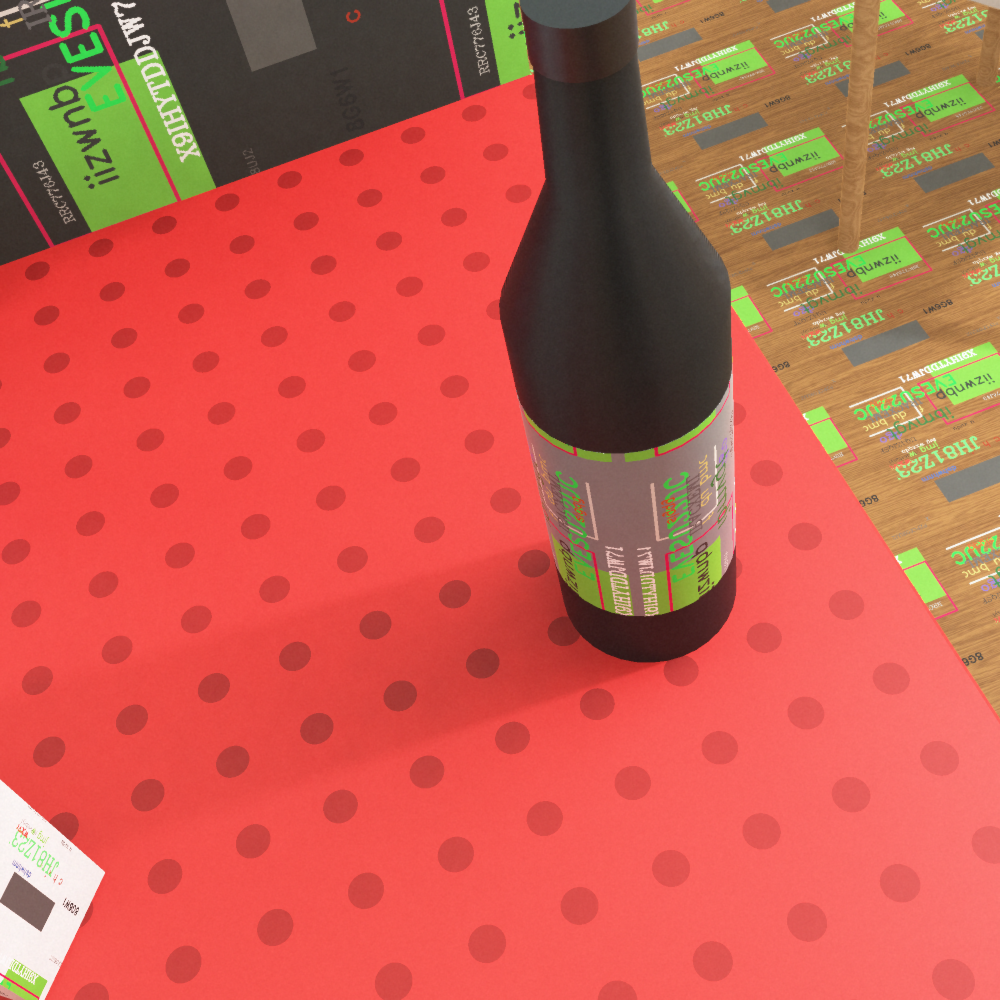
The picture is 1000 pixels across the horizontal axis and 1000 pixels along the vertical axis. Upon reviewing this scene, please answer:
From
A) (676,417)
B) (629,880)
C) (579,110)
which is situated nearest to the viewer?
(579,110)

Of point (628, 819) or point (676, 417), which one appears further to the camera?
point (628, 819)

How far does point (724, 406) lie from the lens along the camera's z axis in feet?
1.534

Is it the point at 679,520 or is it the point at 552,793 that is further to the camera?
the point at 552,793

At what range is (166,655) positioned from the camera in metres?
0.616

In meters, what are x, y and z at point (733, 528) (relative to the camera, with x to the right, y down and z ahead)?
(0.093, 0.011, 0.542)

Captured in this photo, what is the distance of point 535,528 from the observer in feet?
2.049

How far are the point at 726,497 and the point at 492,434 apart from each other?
0.175 m

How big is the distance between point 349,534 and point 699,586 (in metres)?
0.181

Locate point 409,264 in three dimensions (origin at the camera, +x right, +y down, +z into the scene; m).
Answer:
(-0.049, -0.127, 0.733)

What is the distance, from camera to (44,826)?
51.3cm

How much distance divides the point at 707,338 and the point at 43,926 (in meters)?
0.336

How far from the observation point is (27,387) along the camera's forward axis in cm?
72.5

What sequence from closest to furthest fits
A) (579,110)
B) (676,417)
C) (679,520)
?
(579,110) < (676,417) < (679,520)

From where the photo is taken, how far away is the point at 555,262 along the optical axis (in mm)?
411

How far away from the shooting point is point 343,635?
60.8 centimetres

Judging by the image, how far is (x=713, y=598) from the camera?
1.820 ft

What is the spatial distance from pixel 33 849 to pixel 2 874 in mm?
17

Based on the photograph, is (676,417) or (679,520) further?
(679,520)

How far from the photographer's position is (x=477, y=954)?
0.519 metres

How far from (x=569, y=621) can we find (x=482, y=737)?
0.065m

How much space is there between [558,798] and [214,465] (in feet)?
0.816

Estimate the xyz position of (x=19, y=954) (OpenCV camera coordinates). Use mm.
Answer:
(-180, 171, 512)
